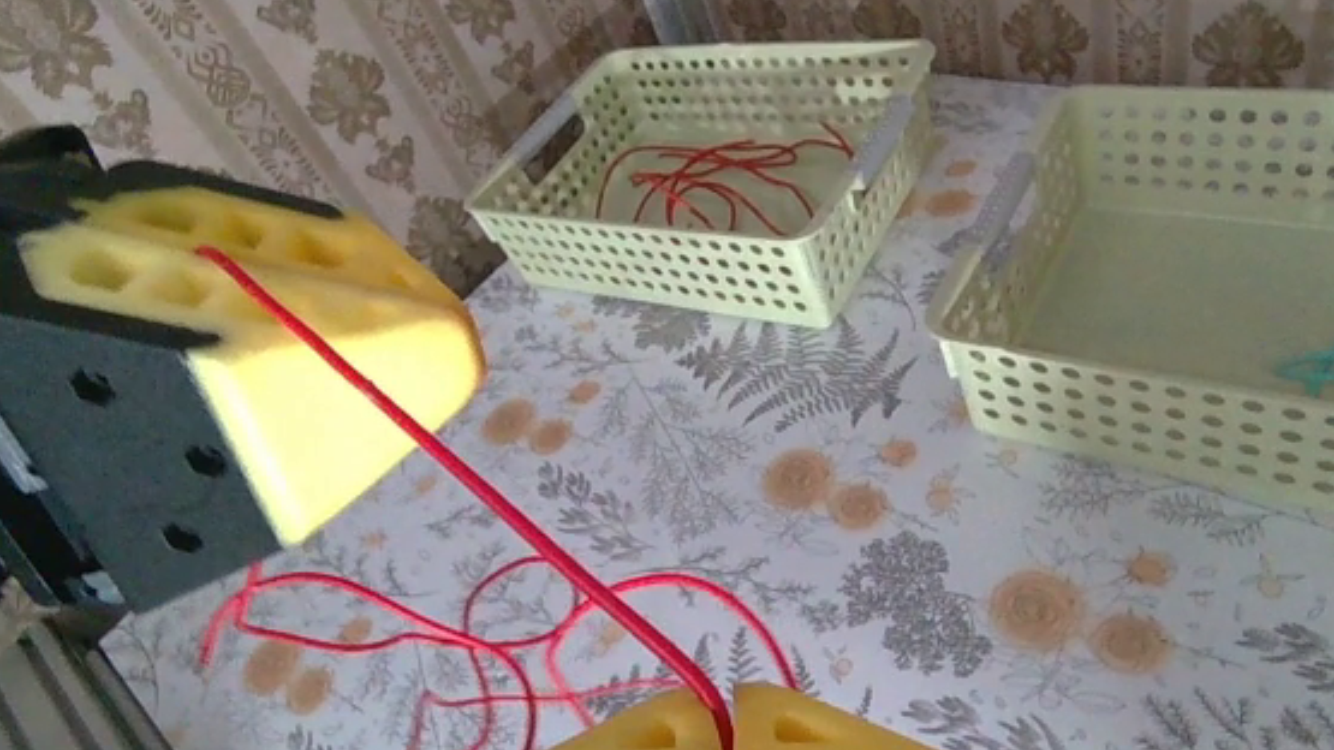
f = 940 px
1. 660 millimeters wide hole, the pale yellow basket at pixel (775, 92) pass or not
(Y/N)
Y
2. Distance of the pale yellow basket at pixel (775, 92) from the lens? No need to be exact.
approximately 721 millimeters
